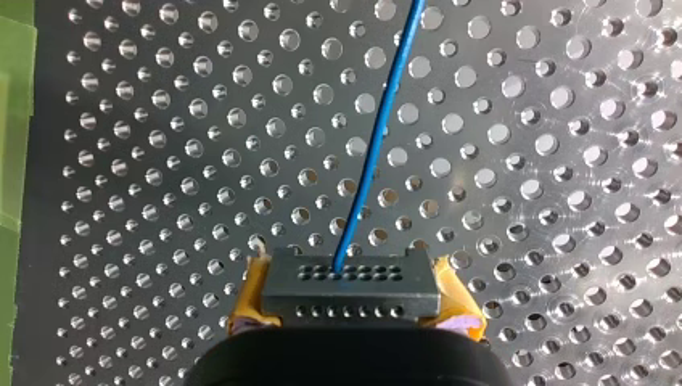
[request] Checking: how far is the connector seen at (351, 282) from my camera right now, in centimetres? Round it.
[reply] 12
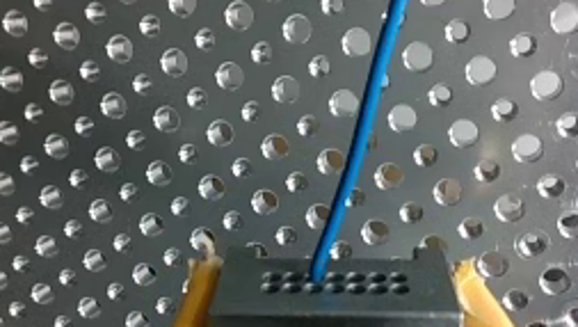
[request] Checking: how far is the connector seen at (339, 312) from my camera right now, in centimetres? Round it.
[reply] 13
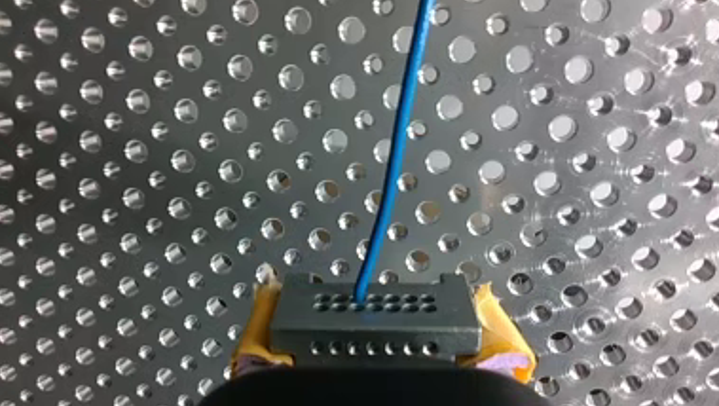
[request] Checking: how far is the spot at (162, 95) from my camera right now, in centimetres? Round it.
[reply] 23
